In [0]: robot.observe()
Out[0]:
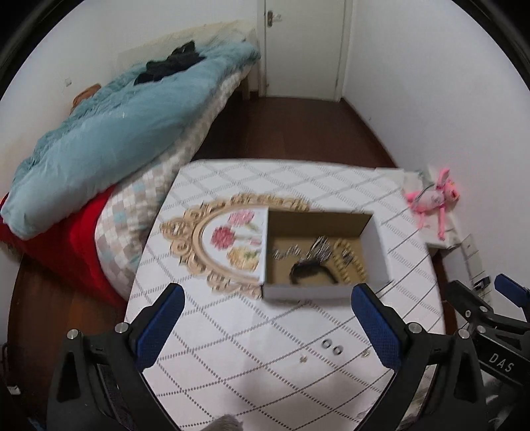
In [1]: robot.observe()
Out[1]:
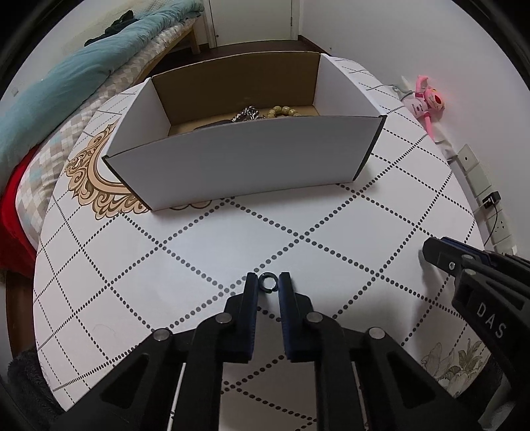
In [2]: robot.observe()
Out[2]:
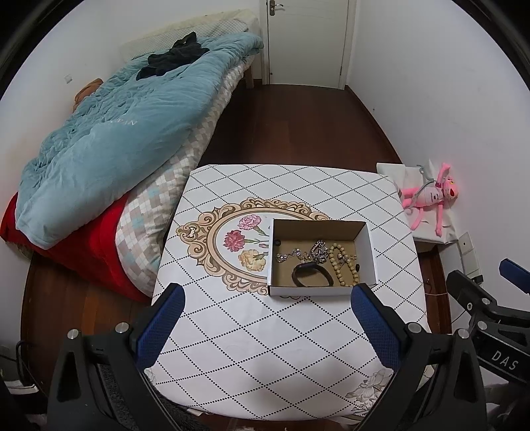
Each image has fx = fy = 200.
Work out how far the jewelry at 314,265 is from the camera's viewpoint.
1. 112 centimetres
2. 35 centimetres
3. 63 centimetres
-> 2.
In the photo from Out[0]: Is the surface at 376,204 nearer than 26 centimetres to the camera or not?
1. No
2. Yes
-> 1.
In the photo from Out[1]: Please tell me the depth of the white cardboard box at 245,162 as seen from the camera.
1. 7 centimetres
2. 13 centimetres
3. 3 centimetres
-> 2.
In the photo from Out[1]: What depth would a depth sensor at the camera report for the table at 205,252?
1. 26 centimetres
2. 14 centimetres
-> 2.
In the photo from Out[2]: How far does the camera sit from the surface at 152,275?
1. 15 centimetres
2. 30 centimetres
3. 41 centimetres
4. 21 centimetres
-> 3.
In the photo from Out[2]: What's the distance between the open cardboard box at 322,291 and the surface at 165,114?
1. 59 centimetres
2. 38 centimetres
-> 1.
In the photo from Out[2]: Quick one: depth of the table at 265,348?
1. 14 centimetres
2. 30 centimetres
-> 2.
